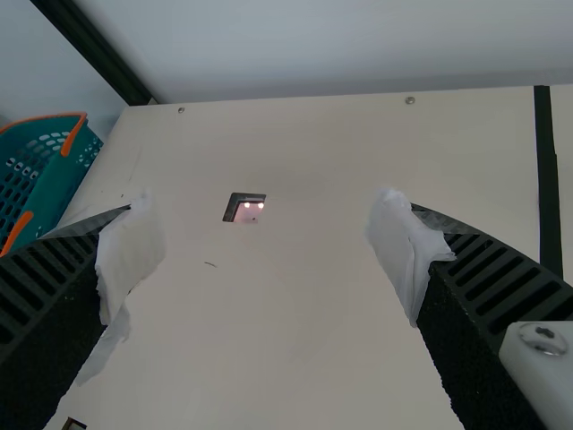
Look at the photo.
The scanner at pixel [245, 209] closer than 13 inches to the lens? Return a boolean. False
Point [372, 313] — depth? 16.2 inches.
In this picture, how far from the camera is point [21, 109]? 39.6 inches.
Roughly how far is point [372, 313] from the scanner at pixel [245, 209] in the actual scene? 9.6 inches.
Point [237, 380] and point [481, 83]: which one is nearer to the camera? Point [237, 380].
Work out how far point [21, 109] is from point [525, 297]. 50.6 inches.
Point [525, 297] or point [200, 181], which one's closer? Point [525, 297].
